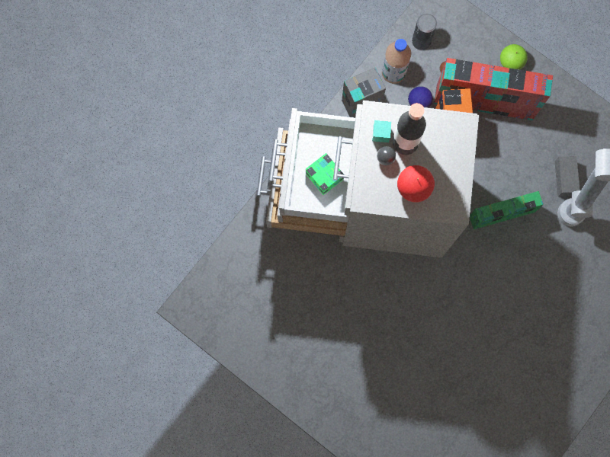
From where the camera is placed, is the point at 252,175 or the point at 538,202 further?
the point at 252,175

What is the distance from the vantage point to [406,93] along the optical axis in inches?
108.17

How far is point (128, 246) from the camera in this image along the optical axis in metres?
3.590

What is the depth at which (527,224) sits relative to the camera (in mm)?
2676

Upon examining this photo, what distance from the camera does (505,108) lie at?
267.7cm

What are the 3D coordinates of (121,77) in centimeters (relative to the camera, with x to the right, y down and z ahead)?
(-67.9, -56.0, 371.5)

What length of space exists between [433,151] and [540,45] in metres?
1.667

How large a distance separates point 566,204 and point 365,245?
21.39 inches

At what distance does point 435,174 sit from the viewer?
225.7 centimetres

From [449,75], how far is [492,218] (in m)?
0.385

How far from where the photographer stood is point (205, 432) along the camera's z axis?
3.463 metres

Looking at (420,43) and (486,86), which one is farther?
(420,43)

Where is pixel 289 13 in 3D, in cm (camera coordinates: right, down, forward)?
(-5.9, -80.8, 376.5)

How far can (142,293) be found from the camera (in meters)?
3.557

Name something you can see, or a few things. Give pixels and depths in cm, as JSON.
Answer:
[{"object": "block", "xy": [381, 131], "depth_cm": 223.6}, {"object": "ball", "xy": [421, 97], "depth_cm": 267.6}]

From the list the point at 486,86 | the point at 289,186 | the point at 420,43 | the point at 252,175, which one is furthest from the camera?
the point at 252,175

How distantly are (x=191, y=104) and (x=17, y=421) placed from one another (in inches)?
50.52

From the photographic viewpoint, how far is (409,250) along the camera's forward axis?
103.11 inches
